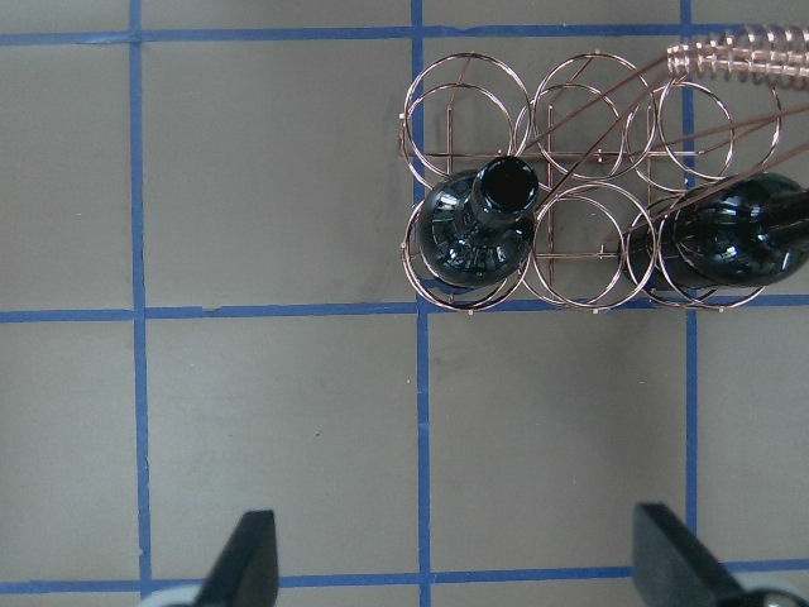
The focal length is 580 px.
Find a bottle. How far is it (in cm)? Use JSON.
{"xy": [470, 249], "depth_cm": 33.6}
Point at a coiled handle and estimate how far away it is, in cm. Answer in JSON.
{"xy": [762, 53], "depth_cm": 18.8}
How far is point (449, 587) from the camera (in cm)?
51.6
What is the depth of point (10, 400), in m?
0.503
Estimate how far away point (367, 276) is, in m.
0.508
